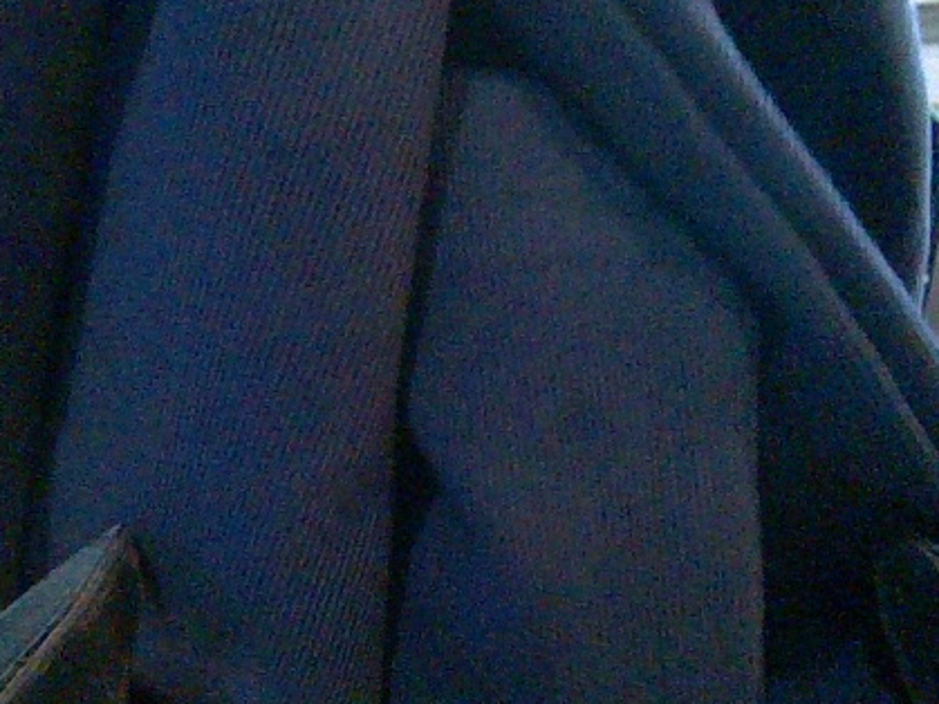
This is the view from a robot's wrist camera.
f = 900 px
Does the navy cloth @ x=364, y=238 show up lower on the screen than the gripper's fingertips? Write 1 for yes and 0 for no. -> 0
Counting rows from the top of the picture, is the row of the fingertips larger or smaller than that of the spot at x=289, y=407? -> larger
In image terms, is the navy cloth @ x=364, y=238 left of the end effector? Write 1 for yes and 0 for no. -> 1
